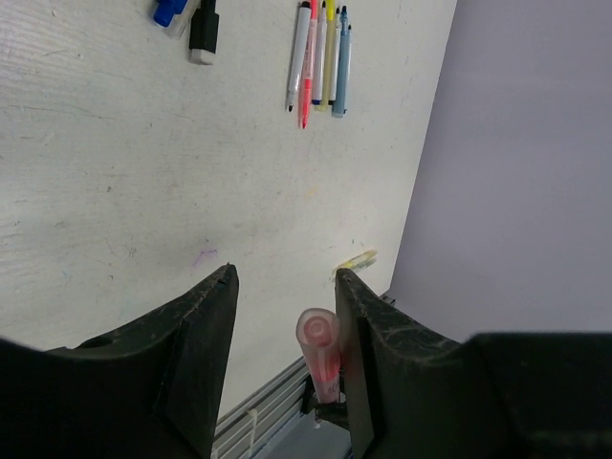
Q1. Which is closest to the camera between the yellow pen at pixel (357,259) and the point at (353,333)?
A1. point at (353,333)

Q2. hey which is further back, the point at (140,76) or the point at (544,52)
A2. point at (544,52)

Q3. Is the camera closer to the point at (120,282) than to the point at (431,276)? (yes/no)
A3. yes

Q4. What's the distance to the point at (201,140) from the camera position in cm? Just the number.
A4. 26.2

